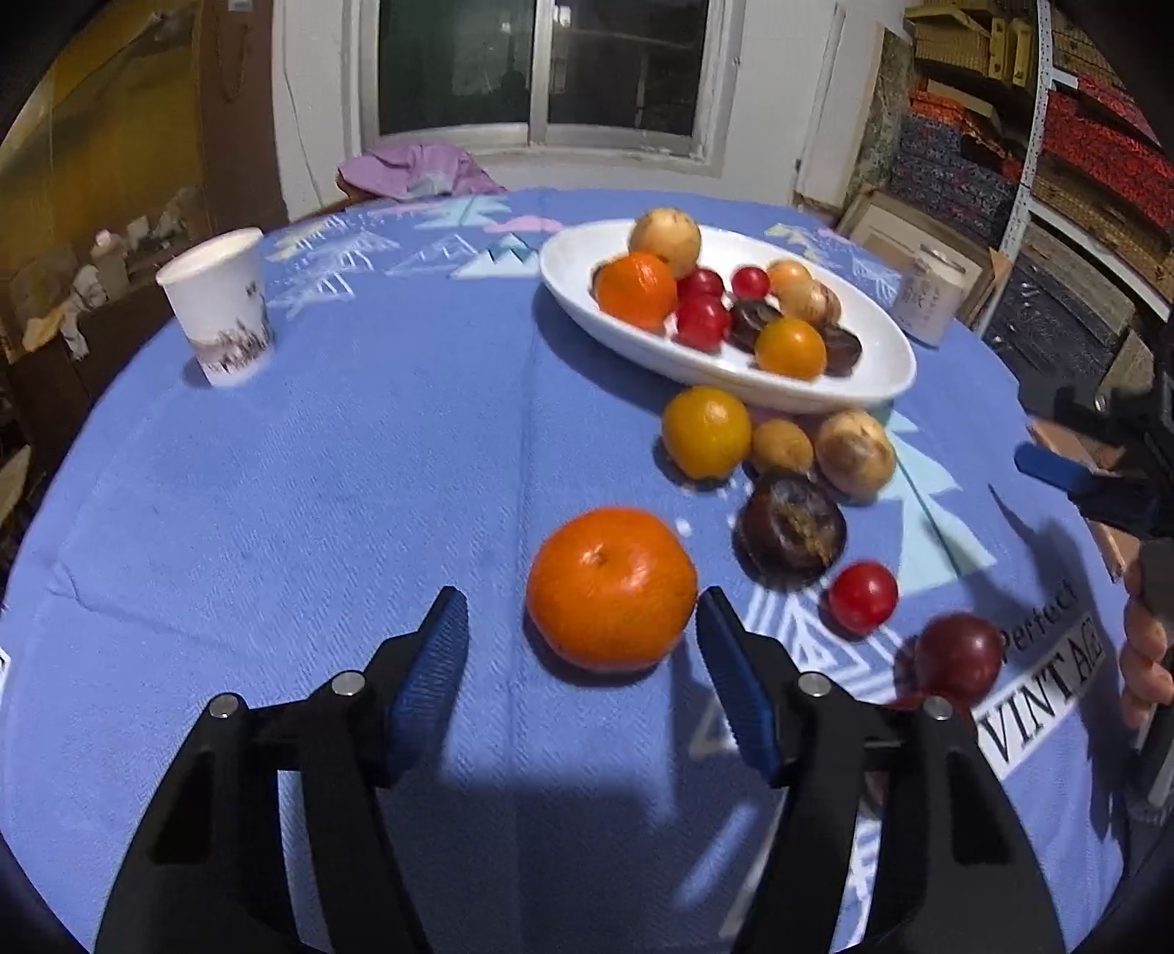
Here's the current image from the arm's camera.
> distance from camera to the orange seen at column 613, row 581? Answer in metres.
0.097
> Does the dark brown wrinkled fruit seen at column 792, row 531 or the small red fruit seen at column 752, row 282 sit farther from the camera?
small red fruit
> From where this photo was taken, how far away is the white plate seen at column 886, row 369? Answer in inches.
9.4
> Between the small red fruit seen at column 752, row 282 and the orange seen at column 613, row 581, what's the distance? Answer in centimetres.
27.4
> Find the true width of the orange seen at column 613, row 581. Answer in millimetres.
40
